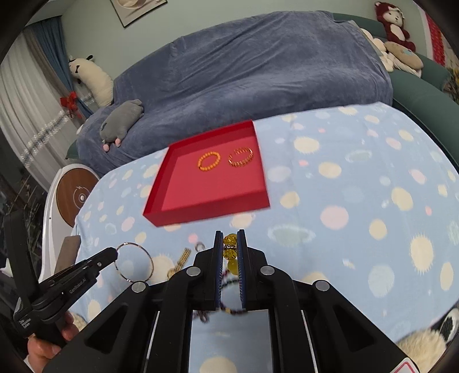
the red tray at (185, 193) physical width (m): 0.248
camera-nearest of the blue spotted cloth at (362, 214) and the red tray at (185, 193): blue spotted cloth
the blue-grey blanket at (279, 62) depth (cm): 90.8
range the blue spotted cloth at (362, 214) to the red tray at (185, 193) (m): 0.354
